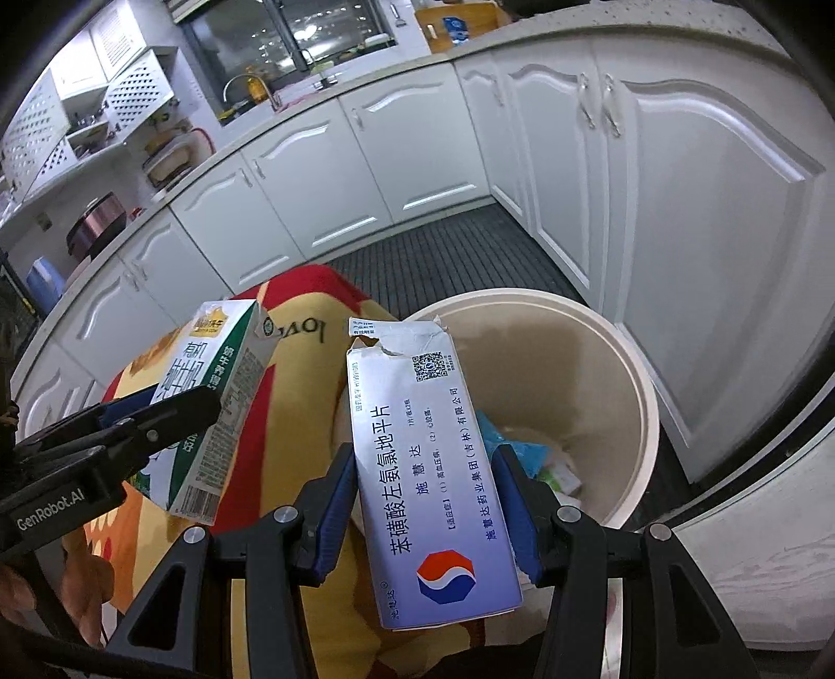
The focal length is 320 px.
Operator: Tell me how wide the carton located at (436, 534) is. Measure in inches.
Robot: 1.6 inches
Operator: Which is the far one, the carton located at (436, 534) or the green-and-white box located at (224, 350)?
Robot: the green-and-white box
